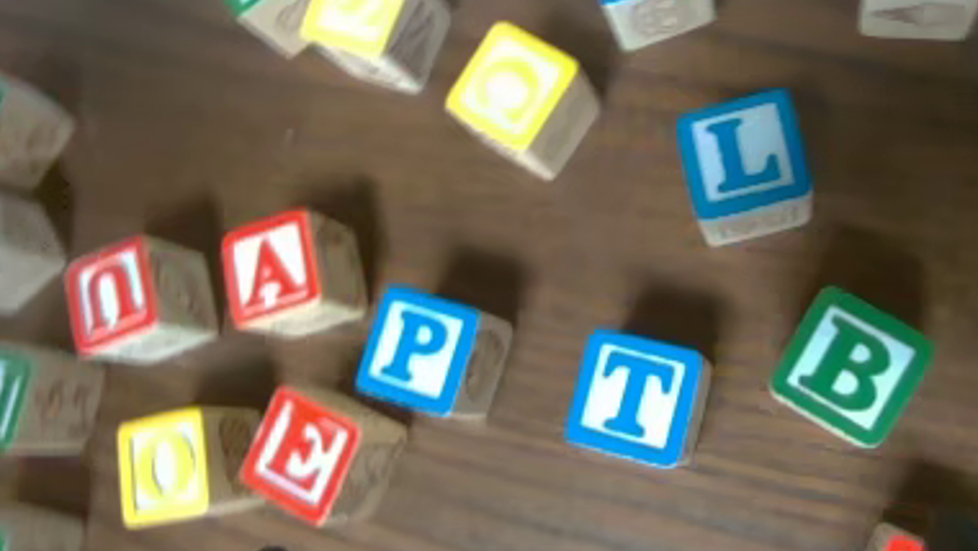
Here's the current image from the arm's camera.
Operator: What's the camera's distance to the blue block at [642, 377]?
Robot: 0.213 m.
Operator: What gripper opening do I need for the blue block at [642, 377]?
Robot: 0.031 m.
